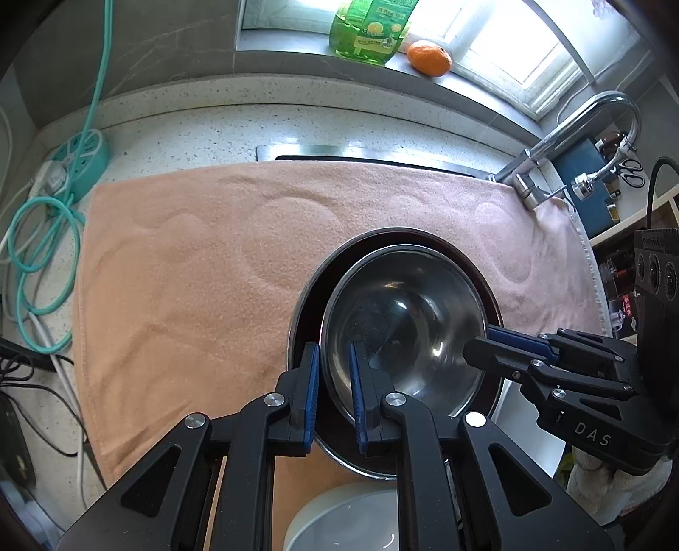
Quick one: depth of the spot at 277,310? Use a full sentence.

The spot at 277,310 is at a depth of 7.3 inches.

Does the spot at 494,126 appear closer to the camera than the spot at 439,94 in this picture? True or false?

false

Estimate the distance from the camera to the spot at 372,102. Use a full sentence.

The range from the camera to the spot at 372,102 is 13.1 inches.

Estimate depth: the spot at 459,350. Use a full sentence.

Looking through the camera, the spot at 459,350 is about 6.1 inches away.

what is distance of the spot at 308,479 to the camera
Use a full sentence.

The spot at 308,479 appears at a camera distance of 6.0 inches.

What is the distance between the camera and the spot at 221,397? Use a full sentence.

Relative to the camera, the spot at 221,397 sits at a depth of 6.1 inches.

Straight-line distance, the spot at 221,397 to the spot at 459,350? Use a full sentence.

The real-world distance between the spot at 221,397 and the spot at 459,350 is approximately 6.5 inches.

